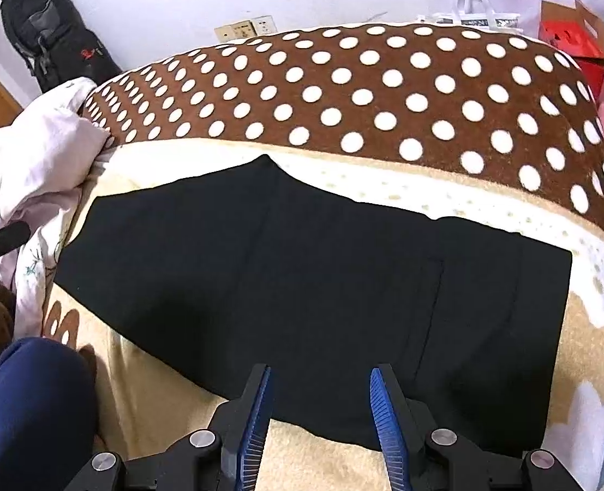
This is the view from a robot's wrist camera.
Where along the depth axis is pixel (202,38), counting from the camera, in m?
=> 1.199 metres
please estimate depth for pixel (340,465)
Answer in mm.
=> 210 millimetres
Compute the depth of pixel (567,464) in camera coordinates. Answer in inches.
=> 6.0 inches
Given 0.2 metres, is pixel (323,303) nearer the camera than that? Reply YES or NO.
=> NO
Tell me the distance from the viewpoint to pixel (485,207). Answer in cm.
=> 27.6 centimetres
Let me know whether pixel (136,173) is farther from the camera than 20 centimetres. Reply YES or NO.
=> YES
